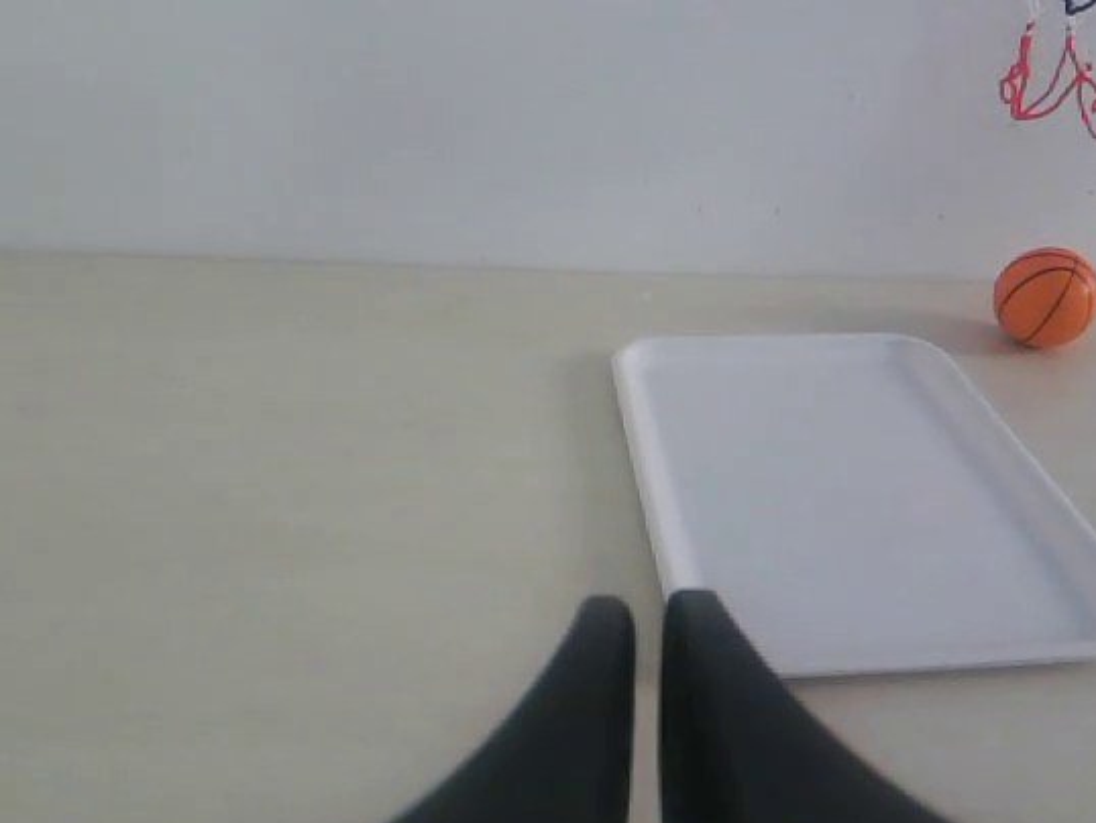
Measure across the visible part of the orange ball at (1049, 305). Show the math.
Physical size ≈ 5.8 cm
Endpoints: (1049, 249), (1049, 347)
Size in pixels = 347 − 249 = 98 px
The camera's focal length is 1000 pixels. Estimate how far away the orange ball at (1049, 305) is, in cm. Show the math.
Distance = focal length × physical size ÷ size in pixels = 1000 × 5.8 ÷ 98 = 59.2 cm
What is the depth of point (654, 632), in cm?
11.6
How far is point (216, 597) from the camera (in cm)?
39.4
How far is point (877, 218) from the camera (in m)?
0.68
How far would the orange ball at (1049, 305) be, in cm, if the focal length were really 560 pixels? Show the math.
Distance = focal length × physical size ÷ size in pixels = 560 × 5.8 ÷ 98 = 33.1 cm
